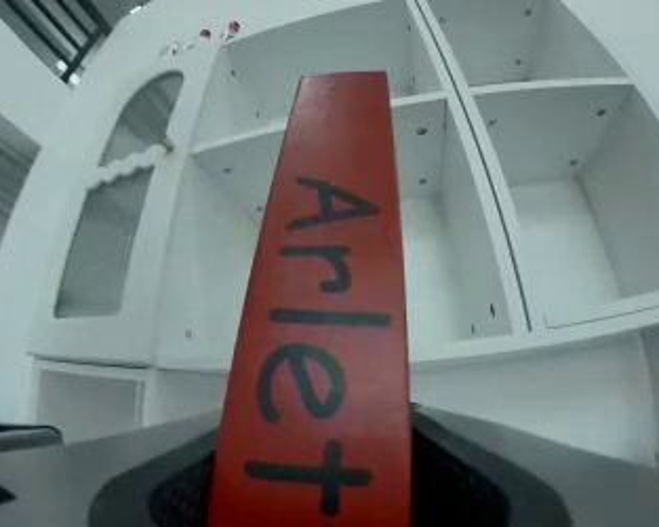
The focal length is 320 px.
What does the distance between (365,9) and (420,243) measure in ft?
1.574

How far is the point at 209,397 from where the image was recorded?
43.9 centimetres

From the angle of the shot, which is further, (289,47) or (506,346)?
(289,47)

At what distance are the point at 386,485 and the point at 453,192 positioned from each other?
0.455m

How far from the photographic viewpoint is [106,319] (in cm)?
37.3

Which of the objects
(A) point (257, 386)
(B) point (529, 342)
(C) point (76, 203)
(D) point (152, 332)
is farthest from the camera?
(C) point (76, 203)

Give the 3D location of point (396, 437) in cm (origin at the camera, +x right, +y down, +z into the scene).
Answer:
(1.6, 4.3, 7.2)

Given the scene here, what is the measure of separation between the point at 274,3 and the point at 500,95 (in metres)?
1.298

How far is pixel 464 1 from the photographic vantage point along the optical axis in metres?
0.481

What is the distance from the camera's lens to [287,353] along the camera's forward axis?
0.262ft

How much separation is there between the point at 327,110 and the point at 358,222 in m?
0.053

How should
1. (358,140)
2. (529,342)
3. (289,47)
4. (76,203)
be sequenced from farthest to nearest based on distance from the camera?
(289,47) > (76,203) > (529,342) > (358,140)

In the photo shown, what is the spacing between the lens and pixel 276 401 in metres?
0.075

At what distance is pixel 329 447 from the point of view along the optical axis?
0.230ft

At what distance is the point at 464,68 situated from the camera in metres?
0.628

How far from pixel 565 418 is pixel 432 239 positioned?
1.233ft

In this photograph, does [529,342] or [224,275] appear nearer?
[529,342]

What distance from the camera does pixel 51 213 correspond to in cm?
97.7

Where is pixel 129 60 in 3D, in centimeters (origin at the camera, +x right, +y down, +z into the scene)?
(-108.6, -108.1, 136.5)

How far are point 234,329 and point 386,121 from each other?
1.625 feet

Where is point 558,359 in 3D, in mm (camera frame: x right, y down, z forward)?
(370, 160, 444)

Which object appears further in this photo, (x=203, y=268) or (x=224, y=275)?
(x=224, y=275)

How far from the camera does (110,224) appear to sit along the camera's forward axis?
449 millimetres
